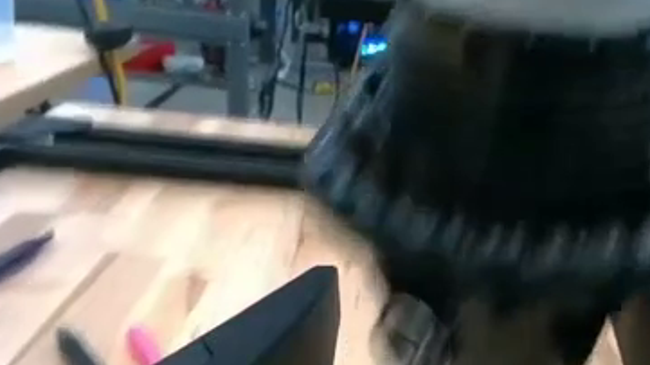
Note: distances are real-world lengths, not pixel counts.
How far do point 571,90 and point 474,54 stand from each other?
0.015m

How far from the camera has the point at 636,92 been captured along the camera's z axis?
3.05 inches

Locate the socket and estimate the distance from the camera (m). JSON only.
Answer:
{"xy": [510, 207], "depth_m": 0.083}

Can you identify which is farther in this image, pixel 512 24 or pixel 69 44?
pixel 69 44

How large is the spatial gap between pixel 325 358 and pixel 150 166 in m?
0.477

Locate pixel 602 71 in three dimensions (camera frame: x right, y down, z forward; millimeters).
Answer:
(39, -16, 76)

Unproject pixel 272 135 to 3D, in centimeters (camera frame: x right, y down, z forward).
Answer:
(-5.3, -5.1, 65.3)

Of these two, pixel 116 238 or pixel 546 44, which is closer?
pixel 546 44

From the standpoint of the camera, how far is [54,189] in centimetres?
52.4

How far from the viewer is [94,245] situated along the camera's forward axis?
0.448m

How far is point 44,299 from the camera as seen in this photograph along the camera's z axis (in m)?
0.390

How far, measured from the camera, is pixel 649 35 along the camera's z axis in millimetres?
77

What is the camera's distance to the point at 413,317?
0.313ft

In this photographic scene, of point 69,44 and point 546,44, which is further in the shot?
point 69,44

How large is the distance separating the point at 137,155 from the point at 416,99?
1.652ft

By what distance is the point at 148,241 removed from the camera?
455 mm

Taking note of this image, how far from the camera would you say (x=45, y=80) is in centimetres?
74.7
